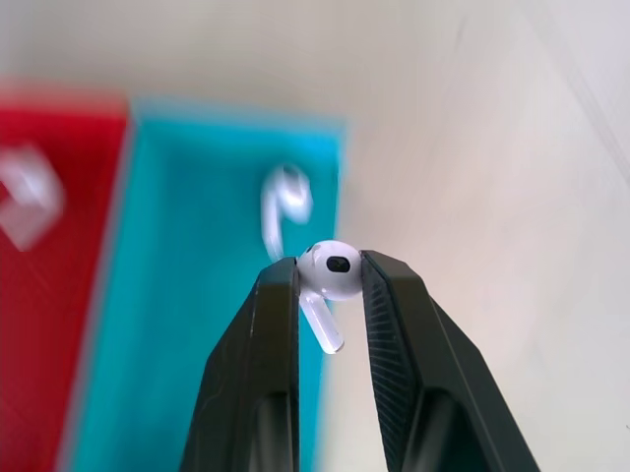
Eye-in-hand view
Estimate the distance from the camera to the spot at pixel (49, 199). In millimetres, please. Leave out the unit.
160
Not the pixel distance, the real one: how far is the spot at pixel (49, 199) from the spot at pixel (414, 287) in millimetres? Leave out the unit.
156
Using depth, how far is the spot at pixel (243, 337) from the spot at pixel (300, 203) in millimetres? Leave out the unit.
101
How far away does the spot at pixel (392, 263) sit from the point where this was shot in millimetres? Leave out the unit.
87
